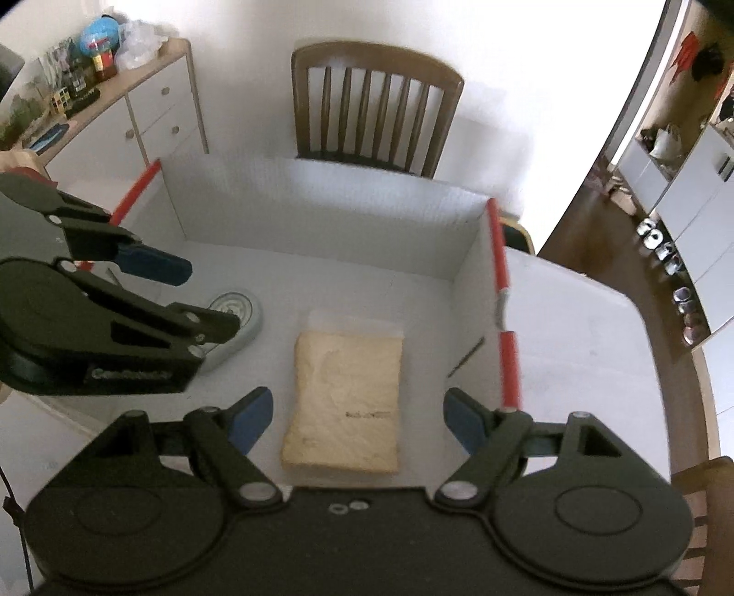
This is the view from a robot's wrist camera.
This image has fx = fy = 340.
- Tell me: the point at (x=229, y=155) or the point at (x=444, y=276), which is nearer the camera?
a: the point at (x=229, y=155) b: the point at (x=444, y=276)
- a
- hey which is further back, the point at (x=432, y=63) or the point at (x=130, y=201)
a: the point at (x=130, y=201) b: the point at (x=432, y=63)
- b
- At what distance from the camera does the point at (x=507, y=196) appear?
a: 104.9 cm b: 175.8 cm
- a
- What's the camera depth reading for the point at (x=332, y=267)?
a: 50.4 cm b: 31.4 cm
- b
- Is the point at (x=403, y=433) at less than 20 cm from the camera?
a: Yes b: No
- b
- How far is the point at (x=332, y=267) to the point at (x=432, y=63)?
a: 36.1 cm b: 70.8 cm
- b
